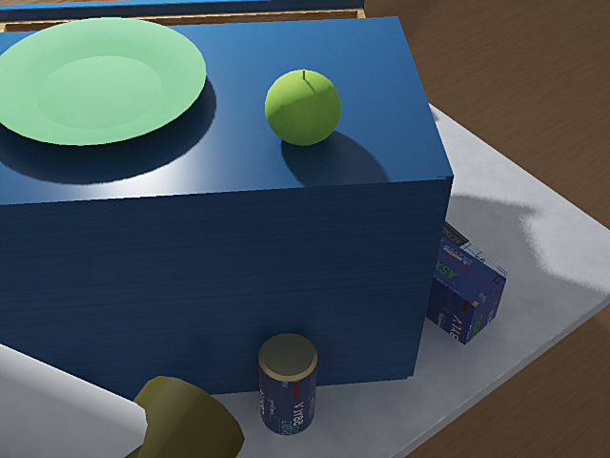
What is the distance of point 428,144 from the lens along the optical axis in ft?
2.704

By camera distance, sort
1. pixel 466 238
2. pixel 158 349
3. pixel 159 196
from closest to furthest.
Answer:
pixel 159 196 → pixel 158 349 → pixel 466 238

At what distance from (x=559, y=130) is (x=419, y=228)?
187.6cm

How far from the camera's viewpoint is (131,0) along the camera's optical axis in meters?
1.044

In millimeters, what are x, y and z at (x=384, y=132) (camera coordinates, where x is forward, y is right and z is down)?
(837, 82, -100)

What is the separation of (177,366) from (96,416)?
0.541m

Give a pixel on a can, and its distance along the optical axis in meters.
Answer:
(287,383), 0.889 meters

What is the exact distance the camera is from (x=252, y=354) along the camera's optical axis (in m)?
0.959

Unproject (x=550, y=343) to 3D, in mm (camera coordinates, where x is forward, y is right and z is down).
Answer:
(1095, 331, 155)

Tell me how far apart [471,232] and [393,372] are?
29.9cm

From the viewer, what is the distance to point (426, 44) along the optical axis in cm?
288.0

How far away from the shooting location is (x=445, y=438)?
178.6 cm

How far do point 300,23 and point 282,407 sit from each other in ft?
1.492

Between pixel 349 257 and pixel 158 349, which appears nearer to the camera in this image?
pixel 349 257

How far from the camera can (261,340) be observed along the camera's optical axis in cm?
94.1

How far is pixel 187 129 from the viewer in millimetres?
833

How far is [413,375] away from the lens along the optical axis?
3.395 ft

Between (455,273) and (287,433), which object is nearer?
(287,433)
